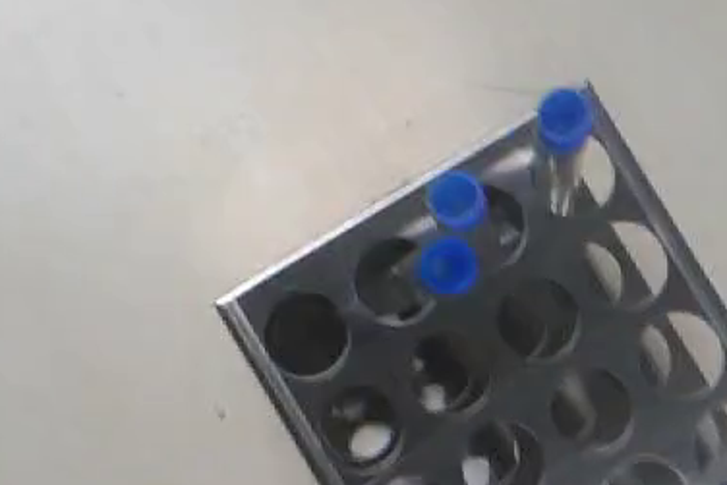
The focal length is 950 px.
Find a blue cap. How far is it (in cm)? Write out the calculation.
Location: (565, 114)
Endpoints: (566, 87), (566, 153)
Size in the image = 153 - 87 = 66 px
Actual size ≈ 1.4 cm
Distance = focal length × actual size / size in the image = 950 × 1.4 / 66 = 20.2 cm
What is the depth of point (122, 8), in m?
0.322
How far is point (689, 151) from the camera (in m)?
0.331
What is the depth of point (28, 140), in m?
0.318
